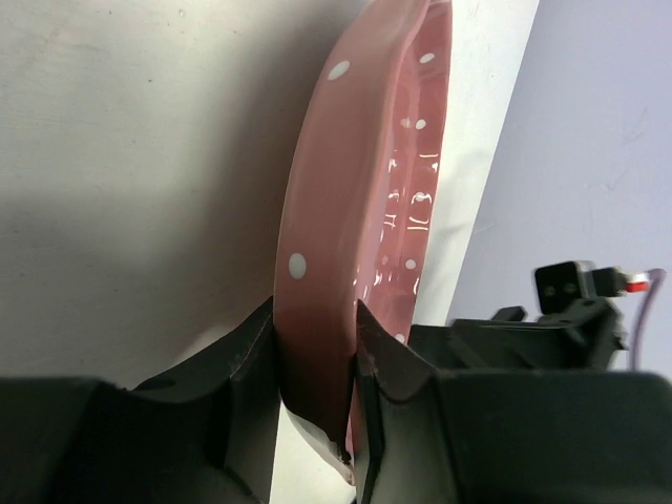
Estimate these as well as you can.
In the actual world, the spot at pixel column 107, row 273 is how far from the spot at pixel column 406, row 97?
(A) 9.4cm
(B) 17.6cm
B
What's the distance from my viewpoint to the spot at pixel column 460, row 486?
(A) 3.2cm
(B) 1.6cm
A
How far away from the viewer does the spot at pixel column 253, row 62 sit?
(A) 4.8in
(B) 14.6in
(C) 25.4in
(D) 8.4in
A
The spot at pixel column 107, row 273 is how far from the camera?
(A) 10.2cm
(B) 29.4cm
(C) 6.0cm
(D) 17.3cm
A
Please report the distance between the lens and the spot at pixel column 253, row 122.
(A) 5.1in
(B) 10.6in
A
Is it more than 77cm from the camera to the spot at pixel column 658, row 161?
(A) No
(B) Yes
A
